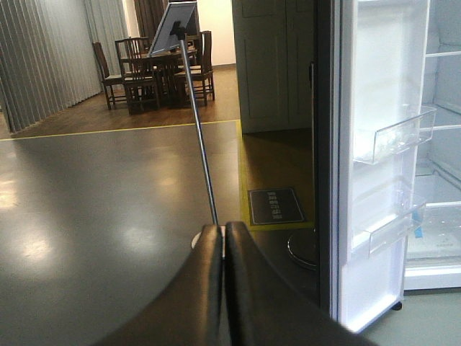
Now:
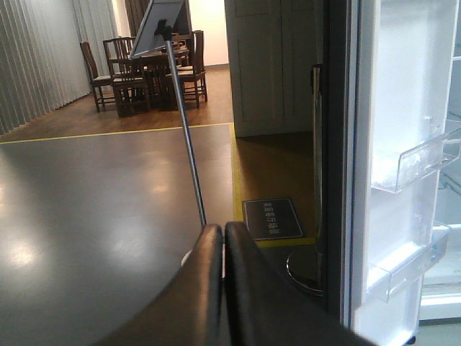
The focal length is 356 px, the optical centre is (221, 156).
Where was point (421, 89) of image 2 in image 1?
[398, 81]
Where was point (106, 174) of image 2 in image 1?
[120, 166]
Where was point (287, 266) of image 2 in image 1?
[288, 246]
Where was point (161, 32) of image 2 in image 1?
[176, 33]
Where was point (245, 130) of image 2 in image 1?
[251, 126]
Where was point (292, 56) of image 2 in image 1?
[296, 55]
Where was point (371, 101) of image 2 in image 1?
[351, 89]
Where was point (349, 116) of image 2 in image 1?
[334, 101]
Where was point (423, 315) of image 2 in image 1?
[408, 285]
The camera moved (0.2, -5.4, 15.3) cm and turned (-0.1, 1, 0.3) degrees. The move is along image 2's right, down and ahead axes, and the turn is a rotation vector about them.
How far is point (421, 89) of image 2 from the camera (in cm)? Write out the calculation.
Same point in image 1: (398, 81)
Lens distortion: small
Corrected for the turn = (398, 81) rotated by (0.1, -1, -0.3) degrees = (390, 80)
Disparity in x = 390 - 421 = -31 px
Pixels from centre = 390 - 221 = 169 px
Depth = (focal length · move right - pixels from centre · move ahead) / disparity = (356 · 0.2 - 169 · 15.3) / (-31) = (71.2 - 2585.7) / (-31) = -2514.5 / (-31) = 81.1 cm
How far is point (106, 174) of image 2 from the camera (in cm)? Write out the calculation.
Same point in image 1: (120, 166)
Lens distortion: small
Corrected for the turn = (120, 166) rotated by (0.1, -1, -0.3) degrees = (113, 166)
Disparity in y = 166 - 174 = -8 px, too small to triangulate
Estimated depth ≈ 292.9 cm
